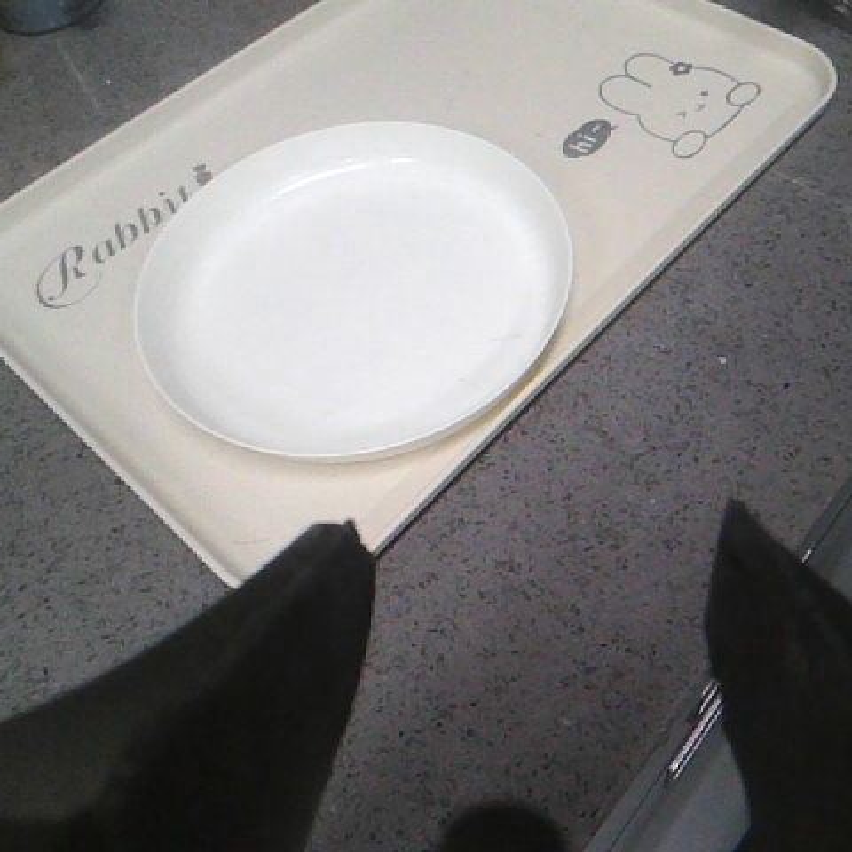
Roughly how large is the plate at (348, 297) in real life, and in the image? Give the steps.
Real size ≈ 18.3 cm
Edges: (135, 316), (573, 267)
Size in pixels = √((573 - 135)² + (316 - 267)²) = 441 px
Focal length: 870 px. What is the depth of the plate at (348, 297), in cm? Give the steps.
Depth = focal length · real size / size in pixels = 870 · 18.3 / 441 = 36.1 cm
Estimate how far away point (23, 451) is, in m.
0.35
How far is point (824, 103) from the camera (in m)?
0.43
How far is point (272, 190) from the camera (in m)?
0.42
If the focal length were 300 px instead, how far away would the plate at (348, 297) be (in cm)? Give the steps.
Depth = focal length · real size / size in pixels = 300 · 18.3 / 441 = 12.4 cm
